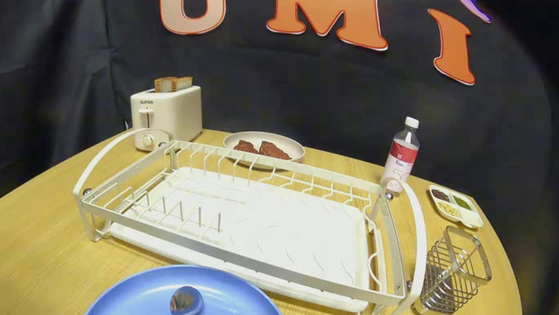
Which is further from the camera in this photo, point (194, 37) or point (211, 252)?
point (194, 37)

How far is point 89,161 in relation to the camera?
1.744ft

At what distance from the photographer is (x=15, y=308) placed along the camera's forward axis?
129 millimetres

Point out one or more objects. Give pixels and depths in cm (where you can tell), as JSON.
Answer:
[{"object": "white toaster", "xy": [168, 112], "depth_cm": 51.7}, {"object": "metal spoon", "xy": [187, 304], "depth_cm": 18.3}, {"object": "small divided tray", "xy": [454, 205]}, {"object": "wooden table", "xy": [22, 264], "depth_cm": 19.6}, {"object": "wire basket", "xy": [452, 274]}, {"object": "white dish rack", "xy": [233, 223], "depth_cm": 35.9}]

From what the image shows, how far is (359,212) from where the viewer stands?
16.89 inches

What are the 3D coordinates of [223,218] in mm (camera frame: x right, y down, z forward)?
(-79, 101, 366)

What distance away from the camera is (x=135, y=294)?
18.4 cm

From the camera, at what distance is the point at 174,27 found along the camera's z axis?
76.6 cm

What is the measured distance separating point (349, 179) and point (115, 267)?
365 millimetres

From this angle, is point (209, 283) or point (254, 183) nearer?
point (209, 283)

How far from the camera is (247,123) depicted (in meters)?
0.85

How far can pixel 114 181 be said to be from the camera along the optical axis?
0.28 m

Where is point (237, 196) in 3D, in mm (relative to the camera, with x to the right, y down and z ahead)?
(-69, 74, 427)

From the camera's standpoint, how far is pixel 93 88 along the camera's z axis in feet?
2.43

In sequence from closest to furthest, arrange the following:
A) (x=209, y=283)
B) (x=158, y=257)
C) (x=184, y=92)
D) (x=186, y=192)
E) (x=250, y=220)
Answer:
(x=209, y=283) → (x=158, y=257) → (x=250, y=220) → (x=186, y=192) → (x=184, y=92)

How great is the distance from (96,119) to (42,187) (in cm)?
47.8

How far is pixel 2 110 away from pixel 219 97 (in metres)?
0.73

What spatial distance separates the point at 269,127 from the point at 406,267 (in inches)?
24.45
